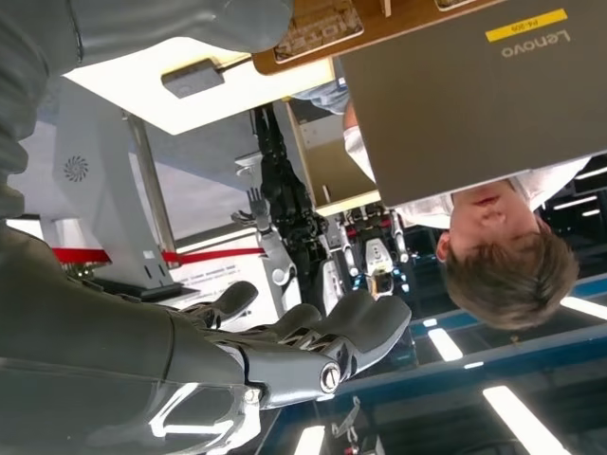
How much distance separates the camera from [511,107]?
0.38 meters

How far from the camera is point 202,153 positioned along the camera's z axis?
3.34 m

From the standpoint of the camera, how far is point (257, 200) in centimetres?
214.6

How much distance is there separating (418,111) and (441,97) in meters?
0.03

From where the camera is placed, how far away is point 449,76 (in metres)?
0.40

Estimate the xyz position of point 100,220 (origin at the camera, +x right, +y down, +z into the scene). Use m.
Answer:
(-0.703, -0.024, 1.402)

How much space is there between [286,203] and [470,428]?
96.21 inches

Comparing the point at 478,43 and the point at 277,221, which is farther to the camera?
the point at 277,221

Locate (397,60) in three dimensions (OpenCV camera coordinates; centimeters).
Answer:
(9.5, -16.9, 41.4)

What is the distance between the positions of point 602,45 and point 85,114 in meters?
1.54

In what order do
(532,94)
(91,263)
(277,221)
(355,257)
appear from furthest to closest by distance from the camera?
(355,257)
(277,221)
(91,263)
(532,94)

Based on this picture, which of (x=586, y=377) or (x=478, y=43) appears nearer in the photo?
(x=478, y=43)

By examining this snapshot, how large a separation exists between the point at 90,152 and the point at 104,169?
87mm

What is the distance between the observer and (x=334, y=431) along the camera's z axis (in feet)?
7.17

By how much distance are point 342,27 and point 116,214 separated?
1.32m

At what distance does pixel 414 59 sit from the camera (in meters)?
0.41

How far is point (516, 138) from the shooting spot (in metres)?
0.37

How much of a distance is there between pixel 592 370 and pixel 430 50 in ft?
12.99

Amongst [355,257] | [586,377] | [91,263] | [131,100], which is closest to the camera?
[131,100]

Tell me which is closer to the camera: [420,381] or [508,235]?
[508,235]

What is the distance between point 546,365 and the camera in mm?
3640

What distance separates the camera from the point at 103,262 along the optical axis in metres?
1.38

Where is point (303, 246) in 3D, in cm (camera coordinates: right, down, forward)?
(0.2, 10.4, 217.6)
